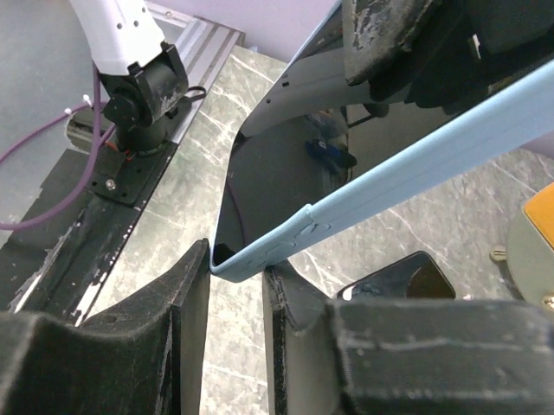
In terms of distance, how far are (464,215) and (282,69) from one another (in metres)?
0.376

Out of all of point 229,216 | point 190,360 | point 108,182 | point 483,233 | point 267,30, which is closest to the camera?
point 190,360

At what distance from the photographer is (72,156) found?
469 mm

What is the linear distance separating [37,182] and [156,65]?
0.213 m

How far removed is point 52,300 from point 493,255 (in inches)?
22.35

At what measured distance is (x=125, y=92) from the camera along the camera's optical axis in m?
0.384

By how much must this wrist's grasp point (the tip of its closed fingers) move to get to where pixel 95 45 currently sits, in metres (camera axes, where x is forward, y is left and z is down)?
(0.209, 0.164, -0.179)

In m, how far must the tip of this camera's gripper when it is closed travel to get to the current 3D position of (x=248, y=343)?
0.297

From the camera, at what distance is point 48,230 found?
416 mm

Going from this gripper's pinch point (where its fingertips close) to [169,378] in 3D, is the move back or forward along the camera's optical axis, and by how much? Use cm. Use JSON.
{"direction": "back", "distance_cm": 7.5}

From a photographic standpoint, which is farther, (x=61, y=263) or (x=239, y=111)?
(x=239, y=111)

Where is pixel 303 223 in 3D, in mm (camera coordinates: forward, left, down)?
(96, -7, 4)

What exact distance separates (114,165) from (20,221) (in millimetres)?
126

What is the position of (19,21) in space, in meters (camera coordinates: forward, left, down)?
(0.566, 0.411, -0.298)

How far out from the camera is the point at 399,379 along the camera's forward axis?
1.22 inches

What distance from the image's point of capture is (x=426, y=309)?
36mm

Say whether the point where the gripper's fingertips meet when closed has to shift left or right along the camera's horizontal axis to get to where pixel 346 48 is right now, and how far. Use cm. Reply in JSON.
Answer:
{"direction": "right", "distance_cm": 3.2}

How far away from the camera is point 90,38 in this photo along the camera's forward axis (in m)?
0.354

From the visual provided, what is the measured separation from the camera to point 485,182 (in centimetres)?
62.3

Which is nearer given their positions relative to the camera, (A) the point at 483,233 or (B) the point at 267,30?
(A) the point at 483,233

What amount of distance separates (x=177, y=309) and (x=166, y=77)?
1.222 ft

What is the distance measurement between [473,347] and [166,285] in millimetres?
79

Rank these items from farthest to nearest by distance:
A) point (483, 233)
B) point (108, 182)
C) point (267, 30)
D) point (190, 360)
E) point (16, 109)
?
point (267, 30)
point (483, 233)
point (16, 109)
point (108, 182)
point (190, 360)

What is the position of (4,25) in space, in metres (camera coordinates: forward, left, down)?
(0.556, 0.428, -0.286)

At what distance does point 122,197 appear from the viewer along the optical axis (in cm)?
45.5

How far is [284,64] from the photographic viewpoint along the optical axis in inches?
25.87

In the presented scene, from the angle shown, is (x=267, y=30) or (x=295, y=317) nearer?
(x=295, y=317)
